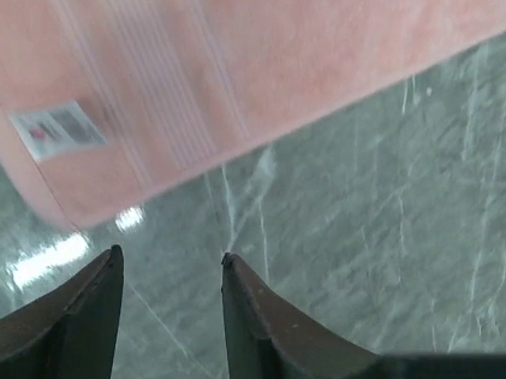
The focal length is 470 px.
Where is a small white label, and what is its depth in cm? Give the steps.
Position in the image: (52, 131)
Endpoints: (22, 138), (91, 121)
Size in pixels = sqrt((91 - 22)^2 + (138 - 121)^2) = 71 px
Actual size ≈ 3.8 cm
Depth = focal length * actual size / size in pixels = 470 * 3.8 / 71 = 25.2 cm
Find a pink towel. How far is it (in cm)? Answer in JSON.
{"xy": [201, 35], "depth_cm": 26.2}
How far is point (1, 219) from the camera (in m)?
0.26
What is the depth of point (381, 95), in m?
0.30
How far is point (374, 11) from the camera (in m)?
0.28
